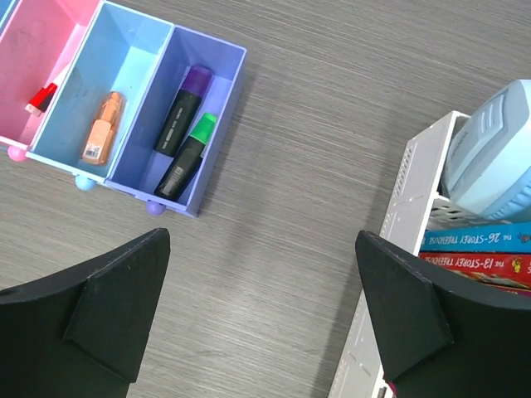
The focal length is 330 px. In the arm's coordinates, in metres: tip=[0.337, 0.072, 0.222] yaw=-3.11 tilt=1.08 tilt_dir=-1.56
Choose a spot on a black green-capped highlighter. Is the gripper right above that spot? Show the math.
Black green-capped highlighter: pixel (185, 165)
Spot straight below the gripper: (257, 253)
Gap right in the picture ≈ -0.077 m
Gap up in the picture ≈ 0.090 m
Picture right, in the arm's axes = (cos(yaw), sin(yaw)) = (cos(-3.11), sin(-3.11)) = (-1.000, -0.032)
Picture up, in the arm's axes = (-sin(yaw), cos(yaw)) = (0.032, -1.000)
Move = gap right * picture right + gap up * picture up = -0.077 * (-1.000, -0.032) + 0.090 * (0.032, -1.000) = (0.080, -0.088) m
Target = tip + move = (0.337, 0.072) + (0.080, -0.088) = (0.417, -0.016) m
Length of the move = sqrt(0.080^2 + (-0.088)^2) = 0.119 m
Lined up (within 0.02 m)? 0.119 >= 0.02, so no
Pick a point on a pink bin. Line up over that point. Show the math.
Pink bin: pixel (45, 31)
Spot straight below the gripper: (257, 253)
Gap right in the picture ≈ -0.231 m
Gap up in the picture ≈ 0.230 m
Picture right, in the arm's axes = (cos(yaw), sin(yaw)) = (cos(-3.11), sin(-3.11)) = (-1.000, -0.032)
Picture up, in the arm's axes = (-sin(yaw), cos(yaw)) = (0.032, -1.000)
Move = gap right * picture right + gap up * picture up = -0.231 * (-1.000, -0.032) + 0.230 * (0.032, -1.000) = (0.238, -0.223) m
Target = tip + move = (0.337, 0.072) + (0.238, -0.223) = (0.575, -0.151) m
Length of the move = sqrt(0.238^2 + (-0.223)^2) = 0.326 m
Lined up to begin with (within 0.02 m)? 0.326 >= 0.02, so no
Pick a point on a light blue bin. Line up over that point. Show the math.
Light blue bin: pixel (119, 57)
Spot straight below the gripper: (257, 253)
Gap right in the picture ≈ -0.159 m
Gap up in the picture ≈ 0.214 m
Picture right, in the arm's axes = (cos(yaw), sin(yaw)) = (cos(-3.11), sin(-3.11)) = (-1.000, -0.032)
Picture up, in the arm's axes = (-sin(yaw), cos(yaw)) = (0.032, -1.000)
Move = gap right * picture right + gap up * picture up = -0.159 * (-1.000, -0.032) + 0.214 * (0.032, -1.000) = (0.166, -0.209) m
Target = tip + move = (0.337, 0.072) + (0.166, -0.209) = (0.503, -0.137) m
Length of the move = sqrt(0.166^2 + (-0.209)^2) = 0.267 m
Lined up to begin with (within 0.02 m)? 0.267 >= 0.02, so no
